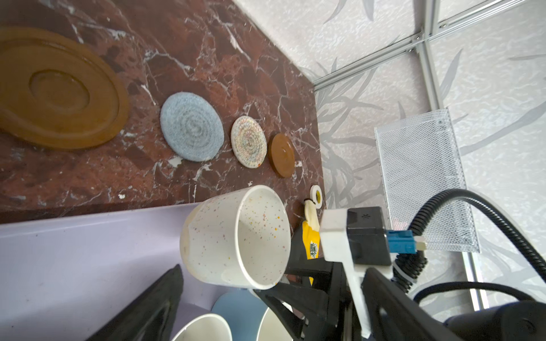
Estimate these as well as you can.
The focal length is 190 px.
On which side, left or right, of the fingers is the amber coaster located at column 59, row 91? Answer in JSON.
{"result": "left"}
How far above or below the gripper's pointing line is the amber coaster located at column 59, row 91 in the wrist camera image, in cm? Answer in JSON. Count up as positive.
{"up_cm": 6.7}
